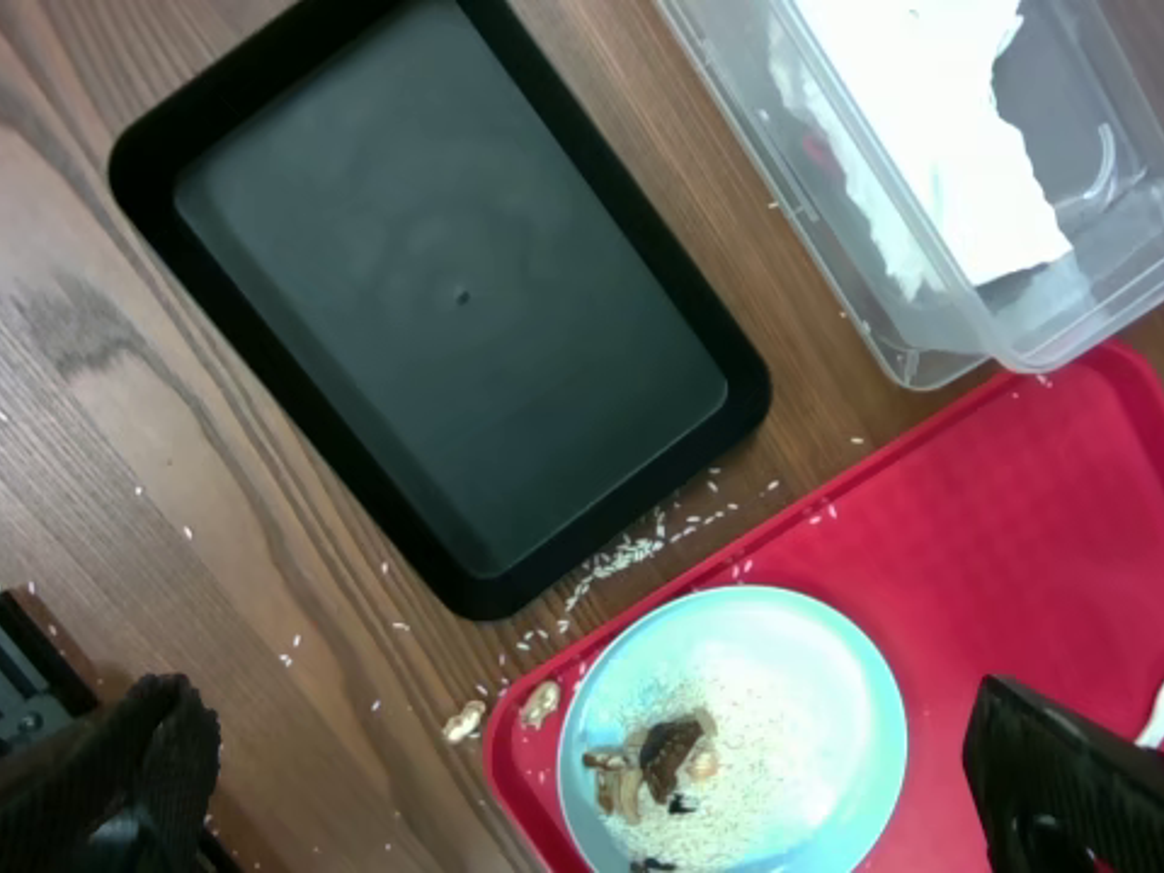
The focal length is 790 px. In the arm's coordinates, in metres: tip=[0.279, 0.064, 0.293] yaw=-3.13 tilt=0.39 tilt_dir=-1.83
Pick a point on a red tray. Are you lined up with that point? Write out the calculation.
Red tray: at (1022, 554)
Spot straight below the gripper: (523, 455)
Offset right in the picture ≈ 0.274 m
Offset up in the picture ≈ -0.056 m
Picture right, in the arm's axes = (cos(yaw), sin(yaw)) = (cos(-3.13), sin(-3.13)) = (-1.000, -0.012)
Picture up, in the arm's axes = (-sin(yaw), cos(yaw)) = (0.012, -1.000)
Move = offset right × picture right + offset up × picture up = 0.274 × (-1.000, -0.012) + (-0.056) × (0.012, -1.000) = (-0.275, 0.053) m
Target = tip + move = (0.279, 0.064) + (-0.275, 0.053) = (0.004, 0.117) m
Length of the move = √((-0.275)² + 0.053²) = 0.280 m
Lined up (within 0.02 m)? 0.280 ≥ 0.02, so no
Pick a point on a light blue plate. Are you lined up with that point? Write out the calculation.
Light blue plate: at (796, 638)
Spot straight below the gripper: (523, 455)
Offset right in the picture ≈ 0.146 m
Offset up in the picture ≈ -0.100 m
Picture right, in the arm's axes = (cos(yaw), sin(yaw)) = (cos(-3.13), sin(-3.13)) = (-1.000, -0.012)
Picture up, in the arm's axes = (-sin(yaw), cos(yaw)) = (0.012, -1.000)
Move = offset right × picture right + offset up × picture up = 0.146 × (-1.000, -0.012) + (-0.100) × (0.012, -1.000) = (-0.147, 0.098) m
Target = tip + move = (0.279, 0.064) + (-0.147, 0.098) = (0.132, 0.162) m
Length of the move = √((-0.147)² + 0.098²) = 0.177 m
Lined up (within 0.02 m)? 0.177 ≥ 0.02, so no
